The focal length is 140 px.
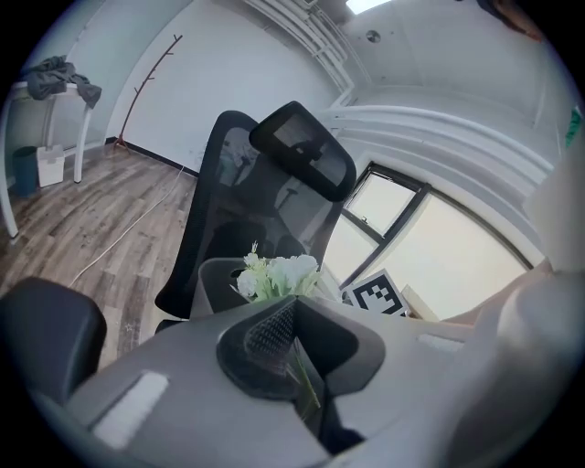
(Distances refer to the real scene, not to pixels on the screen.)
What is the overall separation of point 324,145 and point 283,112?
16.0 cm

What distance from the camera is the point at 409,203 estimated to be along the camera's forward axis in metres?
1.32

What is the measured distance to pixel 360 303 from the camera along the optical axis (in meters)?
0.16

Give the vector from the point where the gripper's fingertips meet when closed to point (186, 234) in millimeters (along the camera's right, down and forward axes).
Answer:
(-228, -45, 128)

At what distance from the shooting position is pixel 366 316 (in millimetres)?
69

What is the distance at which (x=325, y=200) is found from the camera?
1.559ft

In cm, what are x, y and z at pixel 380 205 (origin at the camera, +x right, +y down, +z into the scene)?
(116.3, -33.8, 166.3)

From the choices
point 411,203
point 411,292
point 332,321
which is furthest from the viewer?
point 411,203

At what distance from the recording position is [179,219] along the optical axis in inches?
40.12

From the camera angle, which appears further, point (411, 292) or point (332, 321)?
point (411, 292)

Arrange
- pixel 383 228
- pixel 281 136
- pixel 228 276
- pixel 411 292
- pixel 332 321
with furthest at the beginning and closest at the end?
pixel 383 228 > pixel 411 292 > pixel 281 136 > pixel 228 276 > pixel 332 321

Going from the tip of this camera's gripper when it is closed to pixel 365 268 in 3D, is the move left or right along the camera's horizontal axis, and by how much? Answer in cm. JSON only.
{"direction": "right", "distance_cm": 84.0}

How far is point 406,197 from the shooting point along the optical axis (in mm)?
1415

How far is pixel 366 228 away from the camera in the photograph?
1.69 m

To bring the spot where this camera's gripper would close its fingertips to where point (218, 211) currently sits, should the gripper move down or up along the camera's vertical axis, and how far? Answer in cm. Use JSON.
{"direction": "up", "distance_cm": 9.5}

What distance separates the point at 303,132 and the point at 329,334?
0.41m

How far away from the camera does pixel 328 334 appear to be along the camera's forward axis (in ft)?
0.23

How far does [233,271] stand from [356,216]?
1914 mm

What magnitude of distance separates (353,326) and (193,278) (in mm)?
321

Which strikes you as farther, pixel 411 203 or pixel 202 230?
pixel 411 203

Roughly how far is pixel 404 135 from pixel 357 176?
0.87m

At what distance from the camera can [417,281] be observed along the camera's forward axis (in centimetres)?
112.2

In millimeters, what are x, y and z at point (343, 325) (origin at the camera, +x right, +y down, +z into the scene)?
(26, 52, 63)

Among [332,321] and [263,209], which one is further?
[263,209]

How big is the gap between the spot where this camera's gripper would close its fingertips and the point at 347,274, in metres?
1.81

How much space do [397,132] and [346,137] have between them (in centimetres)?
104.6

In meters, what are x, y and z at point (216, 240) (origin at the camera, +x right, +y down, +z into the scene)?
(-0.176, 0.024, 0.287)
